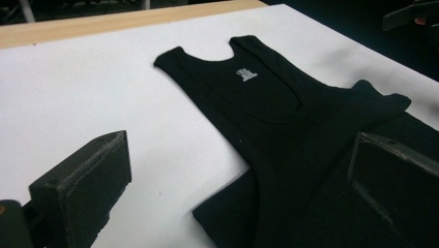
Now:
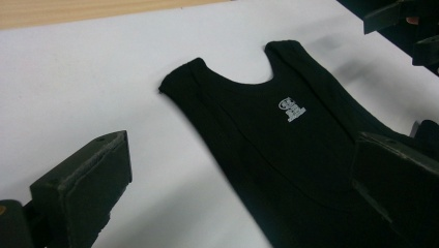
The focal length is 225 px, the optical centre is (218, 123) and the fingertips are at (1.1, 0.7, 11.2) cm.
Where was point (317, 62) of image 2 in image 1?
[268, 47]
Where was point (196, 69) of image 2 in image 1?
[177, 54]
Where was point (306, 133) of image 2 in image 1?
[256, 87]
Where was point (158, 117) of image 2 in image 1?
[155, 81]
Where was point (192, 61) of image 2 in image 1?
[174, 49]
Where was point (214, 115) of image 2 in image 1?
[190, 76]
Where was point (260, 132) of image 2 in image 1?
[221, 86]
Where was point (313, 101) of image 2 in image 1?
[263, 69]
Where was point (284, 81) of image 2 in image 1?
[241, 58]
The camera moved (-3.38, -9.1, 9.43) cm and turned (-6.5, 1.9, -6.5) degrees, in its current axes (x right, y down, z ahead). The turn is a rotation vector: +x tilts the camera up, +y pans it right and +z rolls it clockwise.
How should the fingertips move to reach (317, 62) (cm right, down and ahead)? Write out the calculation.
Match in image 1: (268, 47)
Lens distortion: small
With the camera's turn undone = (268, 47) rotated by (6.5, -1.9, 6.5) degrees = (272, 24)
Shift in x = 272 - 317 = -45 px
Pixels from centre = 272 - 218 = 54 px
Depth = (focal length × move right - pixels from centre × move ahead) / shift = (225 × (-3.38) - 54 × 9.43) / (-45) = (-760.5 - 509.22) / (-45) = -1269.72 / (-45) = 28.2 cm
Right of the camera = (x - centre x) × depth / focal length = (317 - 218) × 28.2 / 225 = 12.4 cm
Down from the camera = (y - centre y) × depth / focal length = (62 - 123) × 28.2 / 225 = -7.6 cm
Offset = (right, down, depth) - fingertips = (12.4, -7.6, 28.2) - (1.1, 0.7, 11.2) = (11.3, -8.3, 17.0) cm
If I closed now, would that point be between the fingertips? no
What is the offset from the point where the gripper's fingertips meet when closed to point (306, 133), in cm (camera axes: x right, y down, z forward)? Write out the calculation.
Match in image 1: (256, 87)
Lens distortion: small
With the camera's turn undone = (256, 87) rotated by (6.5, -1.9, 6.5) degrees = (255, 65)
Shift in y = 65 - 133 = -68 px
Pixels from centre = 65 - 123 = -58 px
Depth = (focal length × move down - pixels from centre × move ahead) / shift = (225 × (-9.1) - (-58) × 9.43) / (-68) = (-2047.5 - (-546.94)) / (-68) = -1500.56 / (-68) = 22.1 cm
Right of the camera = (x - centre x) × depth / focal length = (306 - 218) × 22.1 / 225 = 8.6 cm
Down from the camera = (y - centre y) × depth / focal length = (133 - 123) × 22.1 / 225 = 1.0 cm
Offset = (right, down, depth) - fingertips = (8.6, 1.0, 22.1) - (1.1, 0.7, 11.2) = (7.5, 0.3, 10.9) cm
If I closed now, would that point be between the fingertips? no
